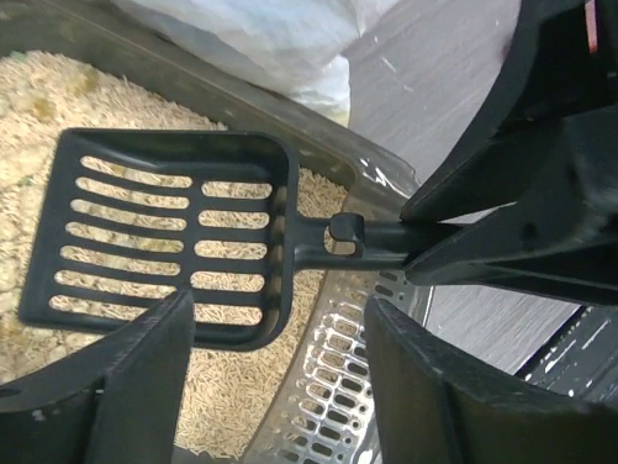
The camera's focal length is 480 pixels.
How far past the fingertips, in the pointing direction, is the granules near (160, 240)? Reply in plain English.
Looking down the gripper's axis, the fingertips are behind the granules near (160, 240) by 6.9 cm.
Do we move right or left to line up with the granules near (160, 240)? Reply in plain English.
Compared with the jaws, the granules near (160, 240) is off to the left.
